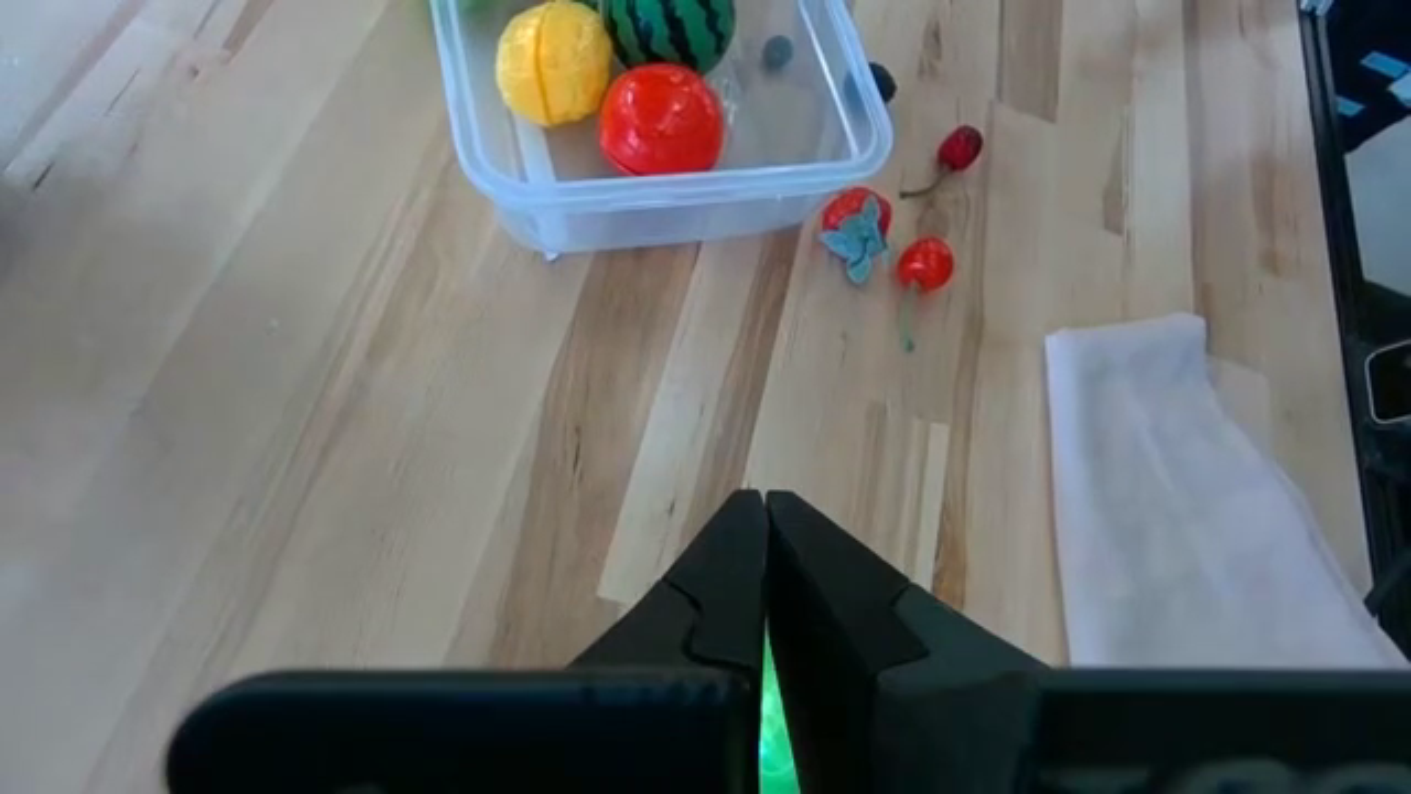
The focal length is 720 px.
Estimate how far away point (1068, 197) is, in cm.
38.9
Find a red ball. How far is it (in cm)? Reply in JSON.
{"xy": [664, 117], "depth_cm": 30.1}
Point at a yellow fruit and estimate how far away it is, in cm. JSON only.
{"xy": [556, 47], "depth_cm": 30.4}
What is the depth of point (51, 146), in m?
0.274
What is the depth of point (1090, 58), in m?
0.436
